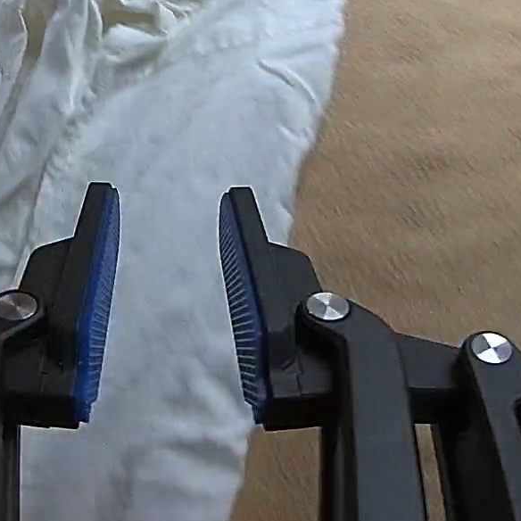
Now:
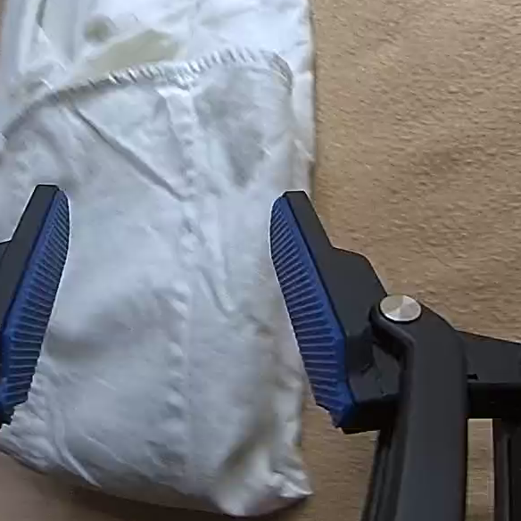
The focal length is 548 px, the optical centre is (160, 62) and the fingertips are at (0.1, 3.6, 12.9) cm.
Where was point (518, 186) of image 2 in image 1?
[490, 197]
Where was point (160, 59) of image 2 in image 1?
out of view
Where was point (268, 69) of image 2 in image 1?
[299, 41]
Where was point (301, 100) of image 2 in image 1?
[323, 73]
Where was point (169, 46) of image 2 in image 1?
out of view
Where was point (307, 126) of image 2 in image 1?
[323, 98]
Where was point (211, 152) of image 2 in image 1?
[234, 92]
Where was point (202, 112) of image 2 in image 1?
[232, 55]
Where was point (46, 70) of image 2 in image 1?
out of view
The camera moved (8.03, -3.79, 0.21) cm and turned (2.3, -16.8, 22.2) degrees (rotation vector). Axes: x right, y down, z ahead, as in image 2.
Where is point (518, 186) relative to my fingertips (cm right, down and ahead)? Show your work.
Same point in image 1: (490, 197)
Lens distortion: too large to triangulate
Depth ≈ 12.7 cm
Right of the camera ≈ 10.1 cm
Down from the camera ≈ 3.5 cm
From the fingertips = (right, down, depth) − fingertips = (10.1, 3.5, 12.7) − (0.1, 3.6, 12.9) = (10.0, -0.1, -0.2) cm
If I closed now, would that point be between the fingertips? no
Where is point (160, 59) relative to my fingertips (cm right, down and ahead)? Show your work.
Same point in image 1: out of view, so can't triangulate
Depth ≈ 25.0 cm
Right of the camera = (x − centre x) × depth / focal length = (160 − 160) × 25.0 / 548 = 0.0 cm
Down from the camera = (y − centre y) × depth / focal length = (59 − 62) × 25.0 / 548 = -0.1 cm
From the fingertips = (right, down, depth) − fingertips = (0.0, -0.1, 25.0) − (0.1, 3.6, 12.9) = (-0.1, -3.7, 12.1) cm
If I closed now, would that point be between the fingertips? no
